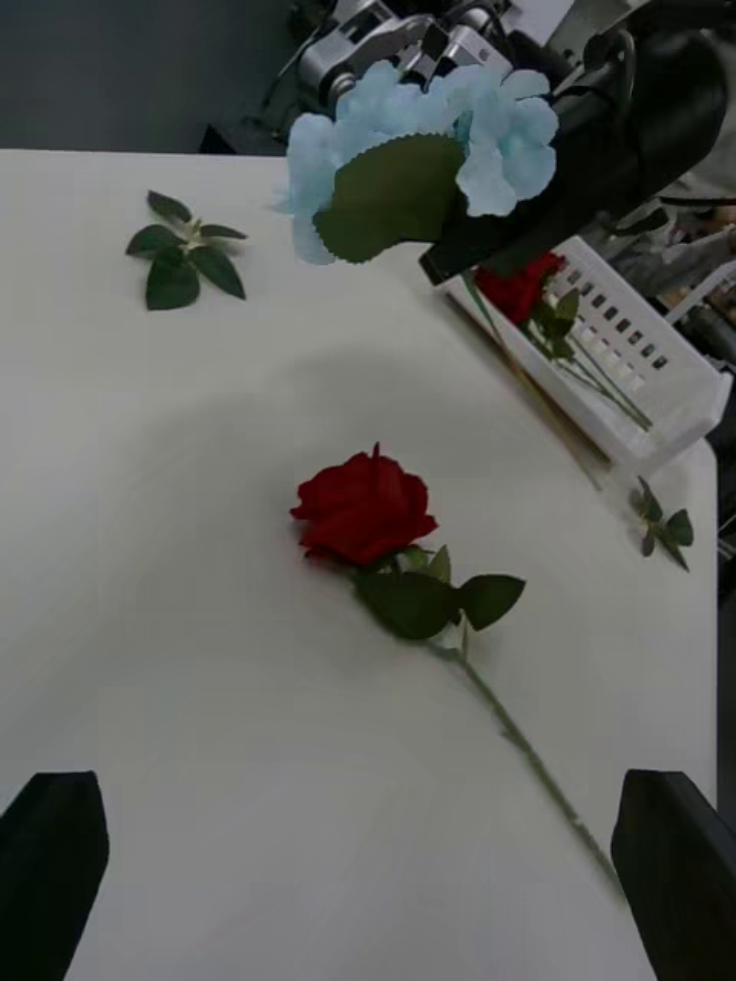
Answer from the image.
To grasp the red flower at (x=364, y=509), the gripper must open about 8 centimetres.
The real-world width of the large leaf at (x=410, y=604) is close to 6 centimetres.
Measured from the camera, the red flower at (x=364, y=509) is 34 centimetres away.
